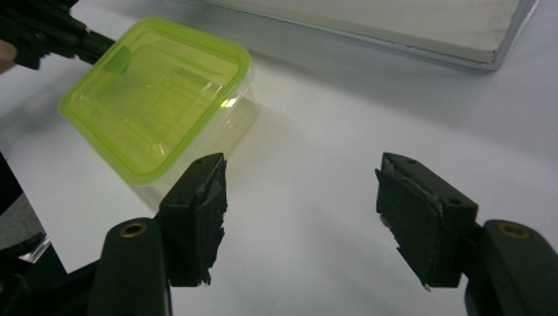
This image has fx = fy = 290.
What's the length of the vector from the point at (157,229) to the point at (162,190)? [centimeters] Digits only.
16.6
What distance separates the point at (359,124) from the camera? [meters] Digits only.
0.188
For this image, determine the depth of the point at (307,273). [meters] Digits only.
0.159
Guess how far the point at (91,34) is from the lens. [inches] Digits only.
10.1
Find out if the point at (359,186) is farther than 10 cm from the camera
yes
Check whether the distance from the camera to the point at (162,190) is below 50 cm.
yes
